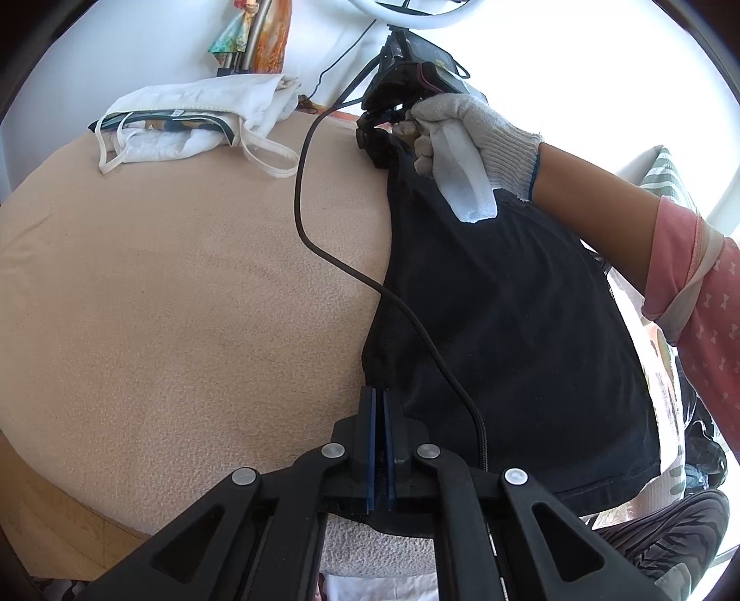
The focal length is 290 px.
**Would you say point (269, 481) is behind point (397, 192), depth-wise, from the camera's view? Reply YES or NO.**
NO

**Please report how much more distance separates the camera from point (318, 121) than from point (512, 327).**
~6.5 in

**How far away does point (357, 318) sit from the point where this was shot?**
~6.8 in

